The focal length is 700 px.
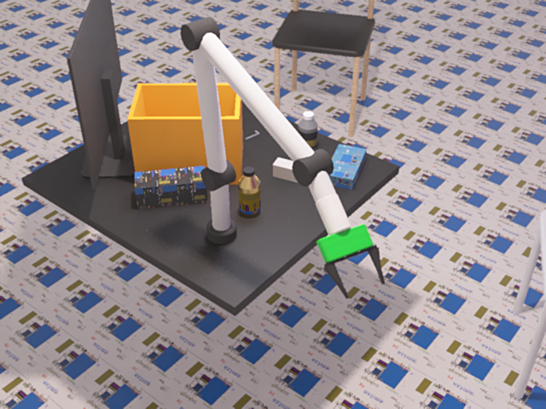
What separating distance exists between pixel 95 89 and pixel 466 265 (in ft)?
5.272

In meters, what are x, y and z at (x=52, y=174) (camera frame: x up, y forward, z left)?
(0.089, 2.069, 0.650)

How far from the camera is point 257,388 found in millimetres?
2287

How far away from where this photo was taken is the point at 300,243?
1826mm

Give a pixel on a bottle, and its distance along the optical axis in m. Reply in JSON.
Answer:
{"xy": [249, 194], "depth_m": 1.855}

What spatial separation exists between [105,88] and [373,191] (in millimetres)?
811

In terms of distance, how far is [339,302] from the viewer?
2.594 m

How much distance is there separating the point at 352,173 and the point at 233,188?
0.345 metres

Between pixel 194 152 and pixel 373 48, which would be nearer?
pixel 194 152

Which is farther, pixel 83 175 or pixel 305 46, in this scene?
pixel 305 46

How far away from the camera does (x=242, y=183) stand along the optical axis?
1.848m

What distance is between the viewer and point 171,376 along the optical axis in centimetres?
232.8

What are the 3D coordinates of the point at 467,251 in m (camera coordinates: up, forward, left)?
(-0.190, 2.812, -0.780)

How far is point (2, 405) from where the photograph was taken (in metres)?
2.238

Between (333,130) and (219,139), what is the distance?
75.95 inches

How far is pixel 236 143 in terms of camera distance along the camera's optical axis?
1.943m

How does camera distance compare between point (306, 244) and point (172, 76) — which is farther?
point (172, 76)

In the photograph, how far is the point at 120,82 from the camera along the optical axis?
227.5 centimetres
